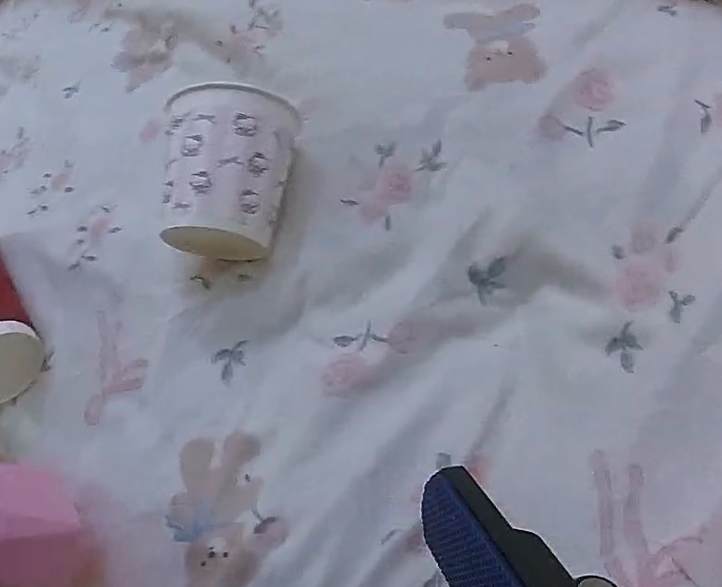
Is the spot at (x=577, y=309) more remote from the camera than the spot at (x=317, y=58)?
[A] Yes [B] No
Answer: B
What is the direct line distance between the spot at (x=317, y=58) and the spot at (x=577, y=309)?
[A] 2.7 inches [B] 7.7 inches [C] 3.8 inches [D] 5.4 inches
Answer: B
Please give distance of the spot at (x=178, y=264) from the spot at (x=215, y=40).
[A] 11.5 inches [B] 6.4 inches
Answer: B
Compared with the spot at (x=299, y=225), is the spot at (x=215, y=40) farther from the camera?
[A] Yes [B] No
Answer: A
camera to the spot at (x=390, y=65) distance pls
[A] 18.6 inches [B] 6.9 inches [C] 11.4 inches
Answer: C
